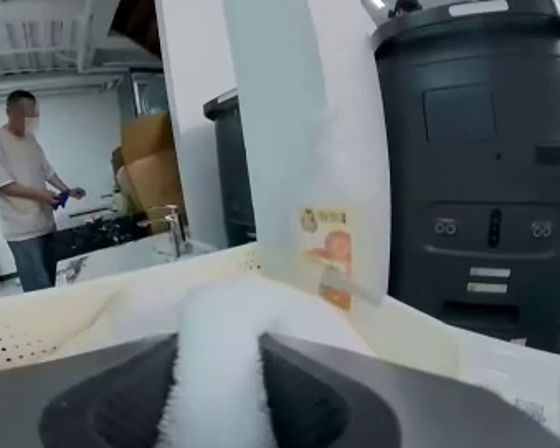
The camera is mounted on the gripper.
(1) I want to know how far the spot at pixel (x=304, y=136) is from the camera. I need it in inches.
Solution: It's about 17.0 in away.
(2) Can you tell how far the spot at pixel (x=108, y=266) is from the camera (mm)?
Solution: Approximately 697 mm.
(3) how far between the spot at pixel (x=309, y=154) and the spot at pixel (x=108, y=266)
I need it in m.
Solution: Roughly 0.723 m in a straight line.
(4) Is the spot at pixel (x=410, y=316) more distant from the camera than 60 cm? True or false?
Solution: false
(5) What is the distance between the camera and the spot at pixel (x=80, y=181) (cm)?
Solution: Close to 291.3 cm.
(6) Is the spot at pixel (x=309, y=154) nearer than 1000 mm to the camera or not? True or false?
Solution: true
